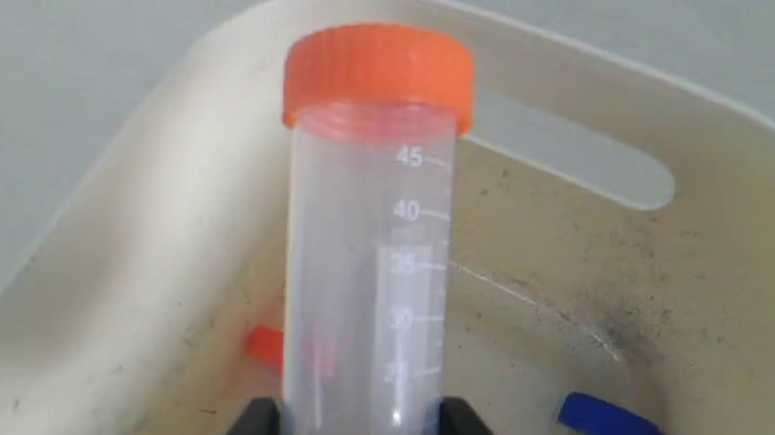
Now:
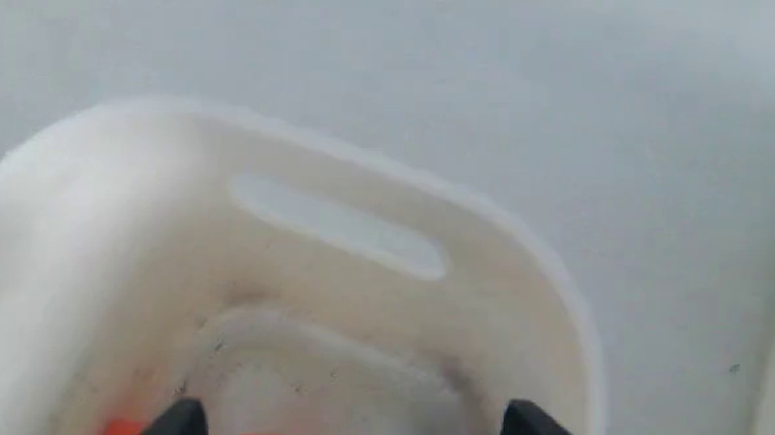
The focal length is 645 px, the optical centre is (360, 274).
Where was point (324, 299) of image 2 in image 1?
[491, 232]
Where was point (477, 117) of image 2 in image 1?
[669, 59]
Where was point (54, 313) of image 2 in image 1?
[232, 207]
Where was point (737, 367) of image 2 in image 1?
out of view
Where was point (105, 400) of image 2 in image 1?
[255, 309]
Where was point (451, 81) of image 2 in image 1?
[642, 19]
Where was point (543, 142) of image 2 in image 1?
[744, 92]
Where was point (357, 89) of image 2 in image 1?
[535, 21]
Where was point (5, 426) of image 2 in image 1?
[173, 314]
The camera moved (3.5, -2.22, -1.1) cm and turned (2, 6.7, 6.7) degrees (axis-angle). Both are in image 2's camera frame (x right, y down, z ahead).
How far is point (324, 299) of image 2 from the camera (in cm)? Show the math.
In image 1: (491, 232)
Lens distortion: small
Corrected for the turn = (491, 232) rotated by (-2, -6.7, -6.7) degrees = (410, 245)
Parallax in x = 410 - 324 = 86 px
Pixels from centre = 410 - 360 = 50 px
Depth = (focal length * move right - pixels from centre * move ahead) / parallax = (645 * 3.5 - 50 * (-1.1)) / 86 = (2257.5 - (-55)) / 86 = 2312.5 / 86 = 26.9 cm
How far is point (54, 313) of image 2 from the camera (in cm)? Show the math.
In image 1: (232, 207)
Lens distortion: small
Corrected for the turn = (232, 207) rotated by (-2, -6.7, -6.7) degrees = (146, 248)
Parallax in x = 146 - 54 = 92 px
Pixels from centre = 146 - 360 = -214 px
Depth = (focal length * move right - pixels from centre * move ahead) / parallax = (645 * 3.5 - (-214) * (-1.1)) / 92 = (2257.5 - 235.4) / 92 = 2022.1 / 92 = 22.0 cm
